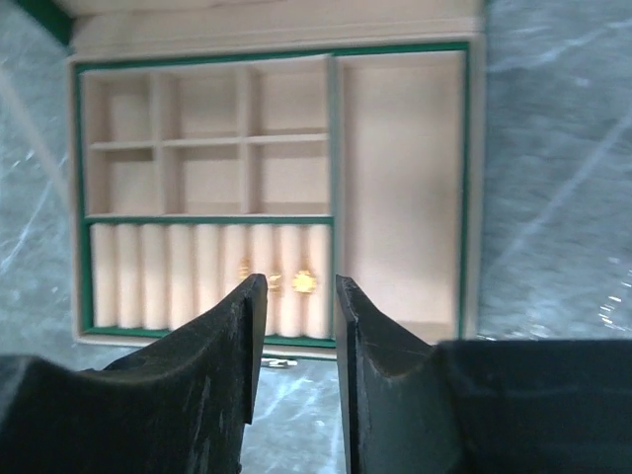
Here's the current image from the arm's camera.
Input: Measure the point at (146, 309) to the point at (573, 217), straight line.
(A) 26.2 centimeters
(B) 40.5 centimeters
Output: (A)
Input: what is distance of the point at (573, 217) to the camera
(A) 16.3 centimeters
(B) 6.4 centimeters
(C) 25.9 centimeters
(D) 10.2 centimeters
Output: (C)
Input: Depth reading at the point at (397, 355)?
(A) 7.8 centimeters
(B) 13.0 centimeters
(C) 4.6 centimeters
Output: (A)
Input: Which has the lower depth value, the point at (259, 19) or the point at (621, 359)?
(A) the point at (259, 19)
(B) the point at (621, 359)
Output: (B)
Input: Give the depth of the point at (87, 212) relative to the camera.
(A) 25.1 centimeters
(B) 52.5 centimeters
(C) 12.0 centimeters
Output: (A)
